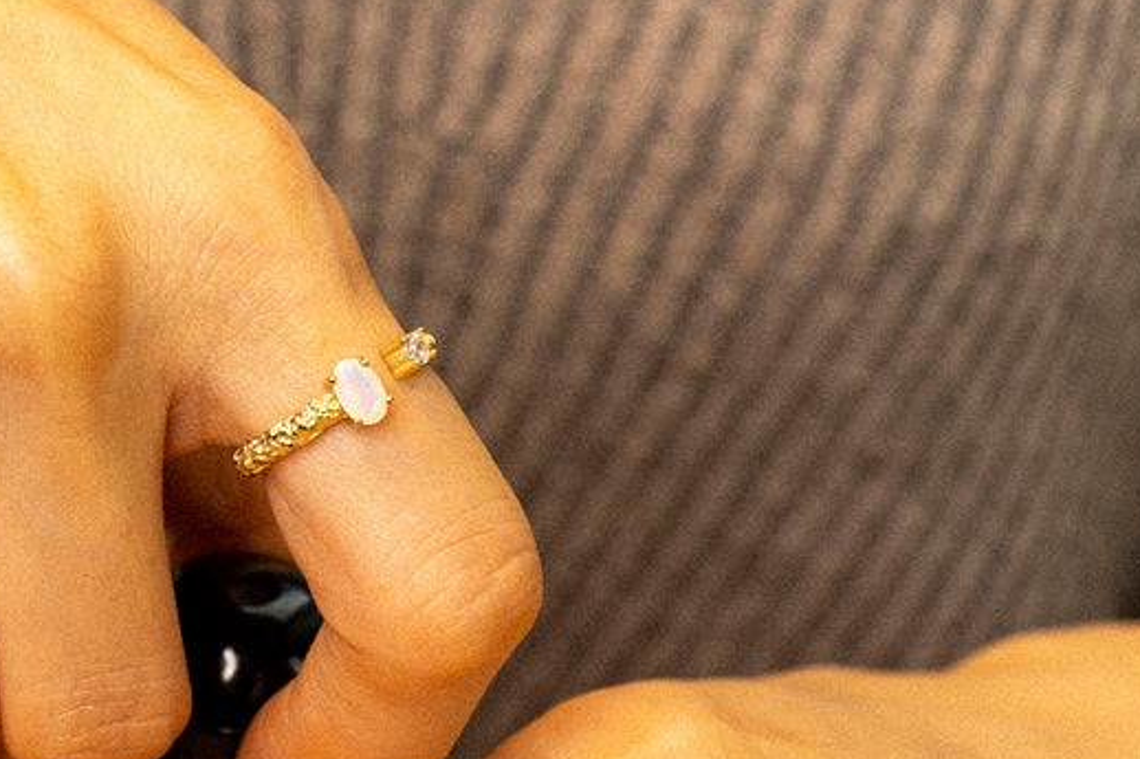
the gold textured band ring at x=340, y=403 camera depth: 26.3 centimeters
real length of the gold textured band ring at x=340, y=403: 2.0 centimeters
